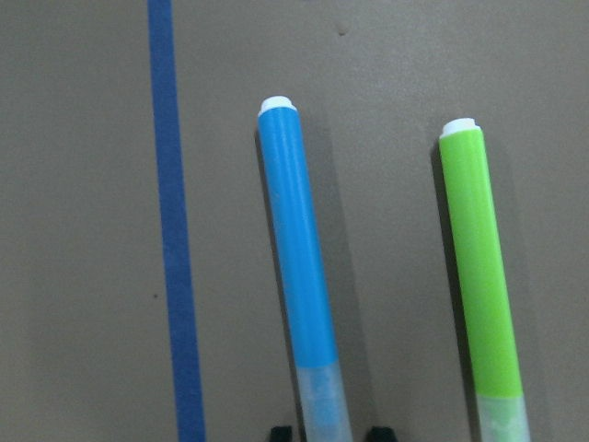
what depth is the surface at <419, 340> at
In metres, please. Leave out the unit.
0.154
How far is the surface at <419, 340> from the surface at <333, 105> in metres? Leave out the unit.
0.095
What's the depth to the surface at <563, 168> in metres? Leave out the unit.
0.164
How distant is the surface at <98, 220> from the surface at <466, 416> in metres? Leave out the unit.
0.154
